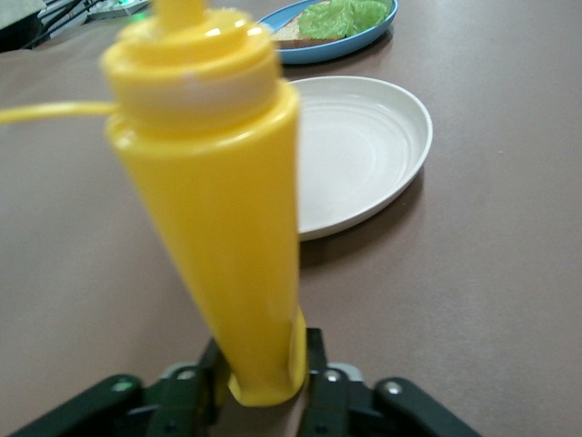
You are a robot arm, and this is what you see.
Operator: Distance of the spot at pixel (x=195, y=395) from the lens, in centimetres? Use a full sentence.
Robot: From the lens, the spot at pixel (x=195, y=395) is about 10.7cm away.
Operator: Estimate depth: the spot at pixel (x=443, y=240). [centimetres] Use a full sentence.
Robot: The spot at pixel (x=443, y=240) appears at a camera distance of 20.7cm.
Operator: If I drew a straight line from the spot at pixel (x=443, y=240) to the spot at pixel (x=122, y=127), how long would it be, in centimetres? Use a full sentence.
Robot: Measured in 3D, the distance from the spot at pixel (x=443, y=240) to the spot at pixel (x=122, y=127) is 18.9cm.
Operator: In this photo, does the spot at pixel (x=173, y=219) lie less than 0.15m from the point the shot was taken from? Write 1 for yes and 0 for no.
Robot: 1
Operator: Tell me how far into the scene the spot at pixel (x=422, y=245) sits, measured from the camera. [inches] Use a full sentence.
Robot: The spot at pixel (x=422, y=245) has a depth from the camera of 8.2in.
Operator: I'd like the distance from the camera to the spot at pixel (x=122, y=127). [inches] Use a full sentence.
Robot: Looking through the camera, the spot at pixel (x=122, y=127) is about 2.5in away.
